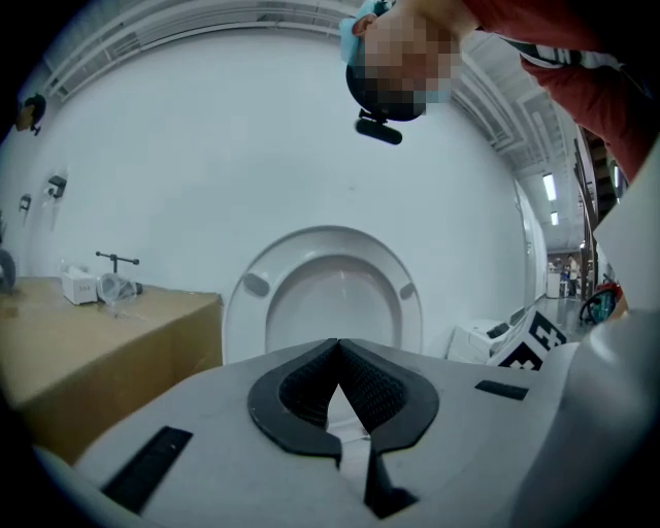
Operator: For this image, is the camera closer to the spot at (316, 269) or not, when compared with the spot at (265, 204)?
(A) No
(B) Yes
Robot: B
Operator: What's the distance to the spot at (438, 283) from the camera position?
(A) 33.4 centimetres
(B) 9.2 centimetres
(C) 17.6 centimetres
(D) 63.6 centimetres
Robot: D
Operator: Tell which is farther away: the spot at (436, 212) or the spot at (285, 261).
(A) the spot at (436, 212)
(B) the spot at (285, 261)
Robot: A
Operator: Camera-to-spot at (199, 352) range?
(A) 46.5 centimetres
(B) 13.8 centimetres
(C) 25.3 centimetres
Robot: C
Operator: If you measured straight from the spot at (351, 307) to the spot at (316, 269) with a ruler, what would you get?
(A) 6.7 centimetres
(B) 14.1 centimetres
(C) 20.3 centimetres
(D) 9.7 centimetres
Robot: D
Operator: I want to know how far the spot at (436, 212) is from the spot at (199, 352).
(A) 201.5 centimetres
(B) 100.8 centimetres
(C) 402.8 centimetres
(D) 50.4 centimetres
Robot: B
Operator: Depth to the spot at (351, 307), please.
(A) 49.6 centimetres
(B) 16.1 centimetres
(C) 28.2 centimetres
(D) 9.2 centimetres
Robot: C
